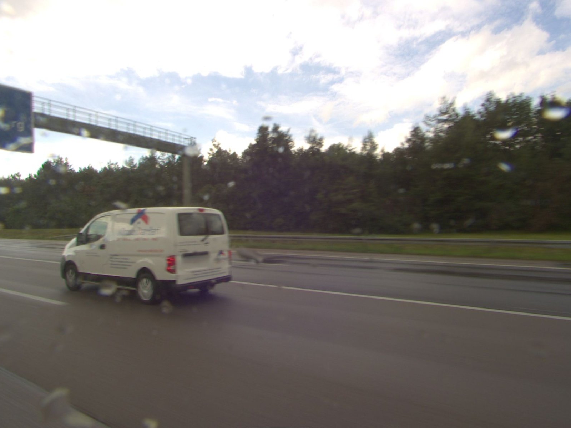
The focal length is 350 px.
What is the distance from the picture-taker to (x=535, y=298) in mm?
7202

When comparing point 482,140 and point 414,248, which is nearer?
point 414,248

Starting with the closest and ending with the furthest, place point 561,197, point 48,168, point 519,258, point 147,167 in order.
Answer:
point 519,258 < point 48,168 < point 561,197 < point 147,167

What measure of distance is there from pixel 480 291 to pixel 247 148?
30.4m

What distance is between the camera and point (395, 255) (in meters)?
17.2

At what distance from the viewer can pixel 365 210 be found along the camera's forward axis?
27.9 metres

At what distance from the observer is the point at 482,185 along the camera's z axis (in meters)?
30.2

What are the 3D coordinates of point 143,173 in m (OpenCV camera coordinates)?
(-17.06, -4.61, 41.62)

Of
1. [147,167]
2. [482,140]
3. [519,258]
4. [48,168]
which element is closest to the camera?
[519,258]

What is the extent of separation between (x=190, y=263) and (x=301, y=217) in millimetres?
25558

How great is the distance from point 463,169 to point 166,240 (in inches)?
1126

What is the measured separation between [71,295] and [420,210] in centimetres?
3106

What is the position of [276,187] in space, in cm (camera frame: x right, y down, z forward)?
(-94, -260, 3510)

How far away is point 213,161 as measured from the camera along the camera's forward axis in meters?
43.9

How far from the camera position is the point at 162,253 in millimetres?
6321

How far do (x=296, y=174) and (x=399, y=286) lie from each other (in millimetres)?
24063

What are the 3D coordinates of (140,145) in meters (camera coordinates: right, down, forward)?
(-11.38, -5.16, 27.27)

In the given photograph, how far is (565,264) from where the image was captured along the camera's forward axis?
13998mm

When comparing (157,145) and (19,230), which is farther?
(19,230)

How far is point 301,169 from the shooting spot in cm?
3192

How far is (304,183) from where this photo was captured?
114 ft

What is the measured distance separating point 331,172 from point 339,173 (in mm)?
1866
